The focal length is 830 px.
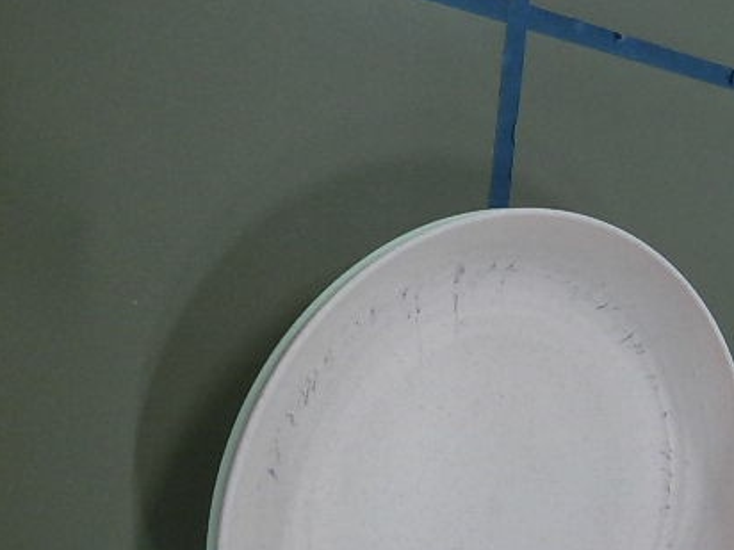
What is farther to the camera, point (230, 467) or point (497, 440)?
point (497, 440)

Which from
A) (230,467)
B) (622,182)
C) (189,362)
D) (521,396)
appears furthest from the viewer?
(622,182)

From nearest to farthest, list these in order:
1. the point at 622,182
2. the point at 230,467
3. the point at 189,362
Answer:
the point at 230,467
the point at 189,362
the point at 622,182

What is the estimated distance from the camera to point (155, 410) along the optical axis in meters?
0.275

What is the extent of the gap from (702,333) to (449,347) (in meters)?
0.111

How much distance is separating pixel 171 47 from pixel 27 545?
0.534 ft

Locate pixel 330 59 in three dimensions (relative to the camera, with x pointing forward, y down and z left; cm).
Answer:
(29.6, -7.6, 1.3)

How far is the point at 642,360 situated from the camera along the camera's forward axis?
34.1 cm

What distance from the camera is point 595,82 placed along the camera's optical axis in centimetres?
34.6

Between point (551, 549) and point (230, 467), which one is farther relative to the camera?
point (551, 549)

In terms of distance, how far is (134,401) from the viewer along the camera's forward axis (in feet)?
0.893

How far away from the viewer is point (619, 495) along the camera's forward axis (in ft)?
1.135

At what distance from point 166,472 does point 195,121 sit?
0.380ft

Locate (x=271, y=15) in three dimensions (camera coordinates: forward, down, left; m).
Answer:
(0.286, -0.089, 0.032)

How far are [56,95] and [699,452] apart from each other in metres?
0.289

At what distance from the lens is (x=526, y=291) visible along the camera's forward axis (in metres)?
0.316

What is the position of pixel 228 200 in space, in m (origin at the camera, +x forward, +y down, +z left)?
(0.283, -0.025, 0.046)

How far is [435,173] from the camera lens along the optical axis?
315 mm

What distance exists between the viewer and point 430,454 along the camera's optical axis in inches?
12.15

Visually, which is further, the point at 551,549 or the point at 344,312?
the point at 551,549

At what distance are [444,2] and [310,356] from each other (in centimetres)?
14.4

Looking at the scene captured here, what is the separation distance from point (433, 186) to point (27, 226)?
0.141 metres

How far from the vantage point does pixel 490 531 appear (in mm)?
322
